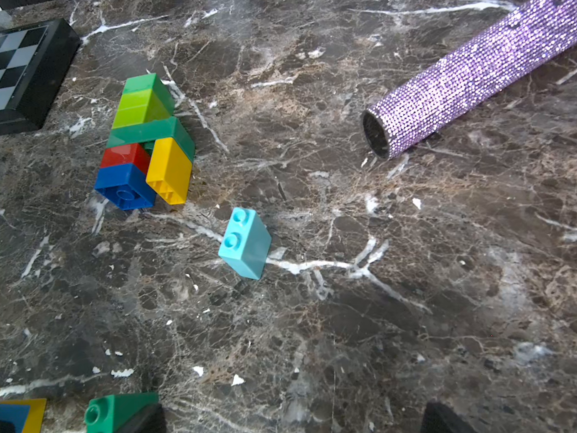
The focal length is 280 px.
Does 3 in of forward motion undershoot the blue brick @ (120,184), in terms of where the gripper's fingertips end up? Answer: Yes.
Move the blue brick @ (120,184), not the camera: which way, horizontally, gets it centred in the image? Answer: right
Seen in this image, does the narrow yellow brick @ (170,163) lie left or right of the gripper? Answer: left
Does the gripper overshoot the green brick @ (162,129) with its fingertips when it advances 20 in in its pointing direction? Answer: Yes.
Would the fingertips overshoot the narrow yellow brick @ (170,163) if the gripper advanced 11 in? Answer: Yes.
In the picture, do the jaws of the gripper sit to the left or to the right of the green brick @ (162,129)? Answer: right
